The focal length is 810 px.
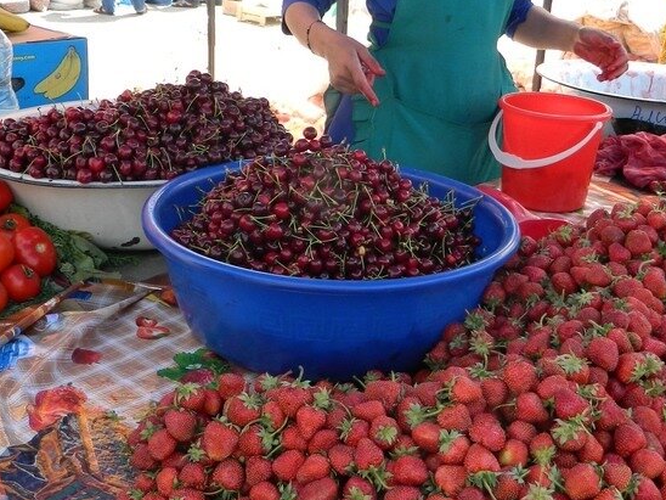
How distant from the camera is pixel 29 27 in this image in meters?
2.83

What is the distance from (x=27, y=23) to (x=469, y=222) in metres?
1.94

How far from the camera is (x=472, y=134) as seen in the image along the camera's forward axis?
2.75 meters

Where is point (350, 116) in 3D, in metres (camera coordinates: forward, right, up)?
(2.69, 0.06, 0.45)

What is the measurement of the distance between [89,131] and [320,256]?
2.66 feet

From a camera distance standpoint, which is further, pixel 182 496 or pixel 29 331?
pixel 29 331

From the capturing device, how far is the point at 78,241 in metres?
1.97

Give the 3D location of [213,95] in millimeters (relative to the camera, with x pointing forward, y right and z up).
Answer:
(2074, -304, 394)

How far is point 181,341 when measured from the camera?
1.70 m

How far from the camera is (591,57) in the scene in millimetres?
2647

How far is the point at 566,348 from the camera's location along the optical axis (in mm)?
1226

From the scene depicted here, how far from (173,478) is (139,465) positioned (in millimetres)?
87

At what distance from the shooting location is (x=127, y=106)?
2.03 m

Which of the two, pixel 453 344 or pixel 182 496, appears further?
pixel 453 344

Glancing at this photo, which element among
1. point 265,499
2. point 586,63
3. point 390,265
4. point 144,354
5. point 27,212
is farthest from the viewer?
point 586,63

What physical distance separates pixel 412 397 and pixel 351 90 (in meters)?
1.15

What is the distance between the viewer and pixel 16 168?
189cm

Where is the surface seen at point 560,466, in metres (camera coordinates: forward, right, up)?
(1.09, 0.31, -0.29)

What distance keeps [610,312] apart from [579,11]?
465 inches

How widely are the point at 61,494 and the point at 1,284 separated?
27.2 inches

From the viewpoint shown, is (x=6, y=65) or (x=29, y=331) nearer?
(x=29, y=331)

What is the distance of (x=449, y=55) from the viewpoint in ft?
8.52

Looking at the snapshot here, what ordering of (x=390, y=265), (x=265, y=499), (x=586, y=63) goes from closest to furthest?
(x=265, y=499) → (x=390, y=265) → (x=586, y=63)
